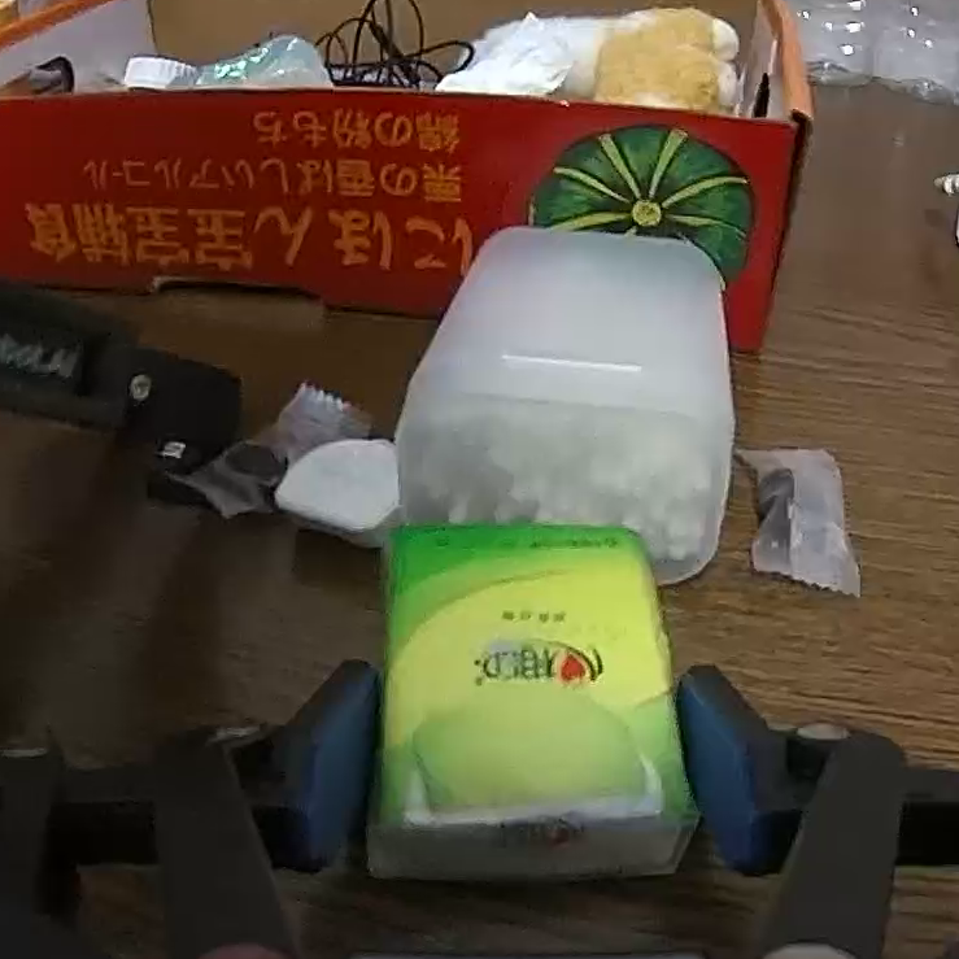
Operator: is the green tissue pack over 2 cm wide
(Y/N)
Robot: Y.
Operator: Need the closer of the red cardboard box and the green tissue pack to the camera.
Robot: green tissue pack
